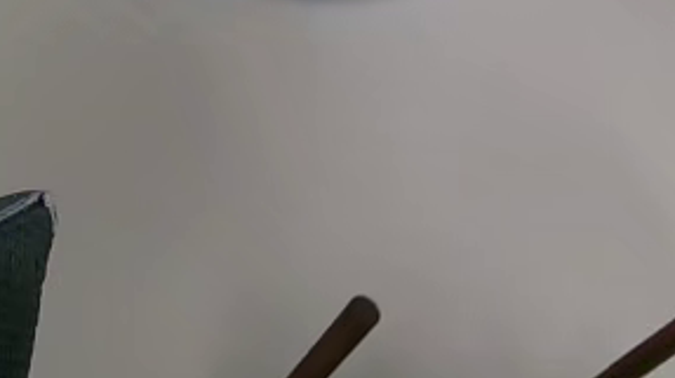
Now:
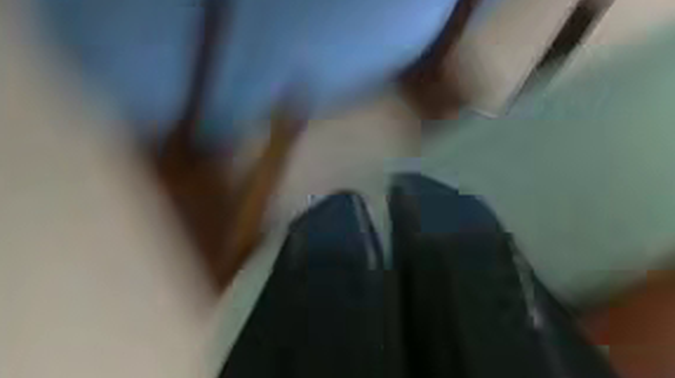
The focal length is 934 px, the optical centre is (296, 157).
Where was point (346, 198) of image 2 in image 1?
on the gripper
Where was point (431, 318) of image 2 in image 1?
on the gripper
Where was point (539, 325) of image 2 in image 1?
on the gripper
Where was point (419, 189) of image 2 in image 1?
on the gripper
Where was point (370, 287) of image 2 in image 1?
on the gripper
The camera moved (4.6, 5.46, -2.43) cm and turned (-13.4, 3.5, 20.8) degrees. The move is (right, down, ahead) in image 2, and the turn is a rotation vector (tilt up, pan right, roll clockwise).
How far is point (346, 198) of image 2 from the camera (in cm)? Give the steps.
Same point in image 1: it moves with the camera, so can't triangulate
Depth ~ 8.8 cm
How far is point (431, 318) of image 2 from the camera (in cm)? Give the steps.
Same point in image 1: it moves with the camera, so can't triangulate
Depth ~ 7.3 cm
